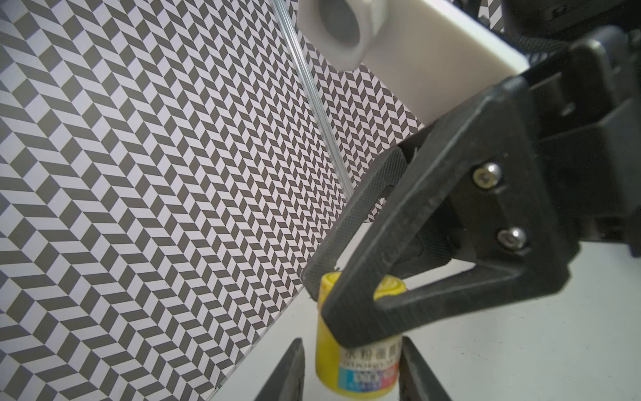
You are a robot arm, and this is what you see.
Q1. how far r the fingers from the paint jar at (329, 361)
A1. 0.016 m.

